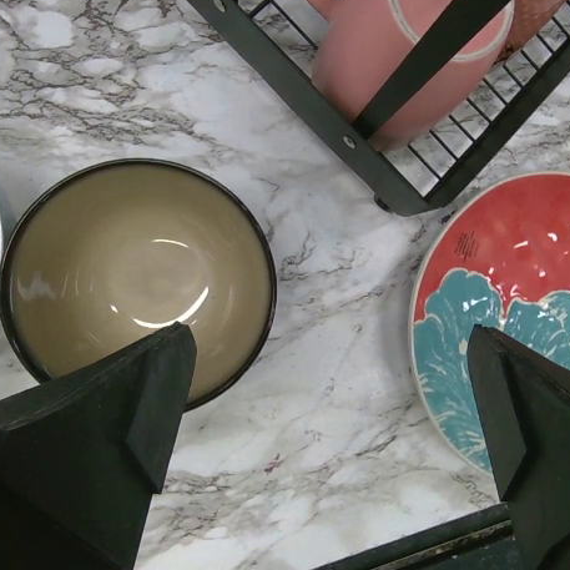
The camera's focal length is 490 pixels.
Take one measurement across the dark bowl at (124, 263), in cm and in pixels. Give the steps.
Physical size ≈ 12.1 cm
Opposite edges: (6, 253), (275, 305)
Apparent size = √((275 − 6)² + (305 − 253)²) = 274 px
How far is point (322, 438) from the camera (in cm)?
32.1
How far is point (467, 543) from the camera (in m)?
0.35
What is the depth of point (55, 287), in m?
0.23
